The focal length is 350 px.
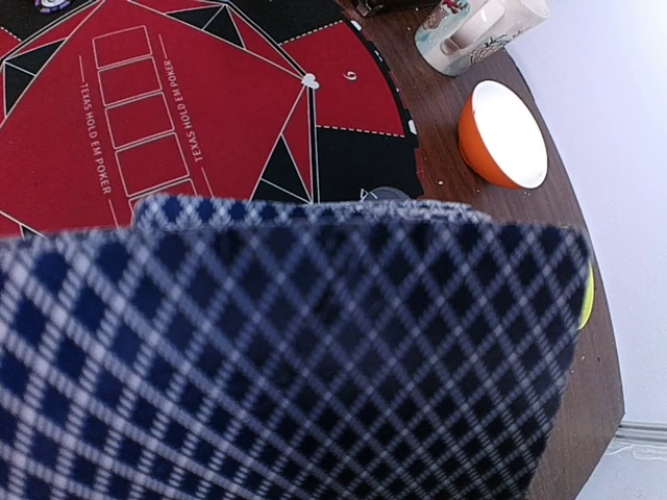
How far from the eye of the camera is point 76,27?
19.6 centimetres

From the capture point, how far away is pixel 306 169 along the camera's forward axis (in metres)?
0.262

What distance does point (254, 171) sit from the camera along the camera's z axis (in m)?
0.244

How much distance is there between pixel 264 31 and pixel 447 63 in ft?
0.663

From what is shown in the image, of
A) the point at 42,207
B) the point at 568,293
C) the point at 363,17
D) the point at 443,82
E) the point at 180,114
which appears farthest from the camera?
the point at 443,82

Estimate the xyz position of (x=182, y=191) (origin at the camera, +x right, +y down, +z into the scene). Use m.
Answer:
(-0.103, -0.037, 0.219)

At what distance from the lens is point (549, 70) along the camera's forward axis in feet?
1.399

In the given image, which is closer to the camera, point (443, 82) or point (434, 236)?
point (434, 236)

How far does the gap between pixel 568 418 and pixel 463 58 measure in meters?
0.466

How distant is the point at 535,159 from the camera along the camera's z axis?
0.333 m

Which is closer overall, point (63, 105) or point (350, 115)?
point (63, 105)

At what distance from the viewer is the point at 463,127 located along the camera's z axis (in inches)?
12.22

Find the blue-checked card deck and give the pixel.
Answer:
(293, 355)

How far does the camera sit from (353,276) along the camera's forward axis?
0.042 meters

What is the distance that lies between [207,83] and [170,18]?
0.081m

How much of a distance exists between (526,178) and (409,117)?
0.444ft

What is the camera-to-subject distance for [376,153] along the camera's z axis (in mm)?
294

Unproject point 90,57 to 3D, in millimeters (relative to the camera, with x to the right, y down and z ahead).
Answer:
(-192, -147, 200)
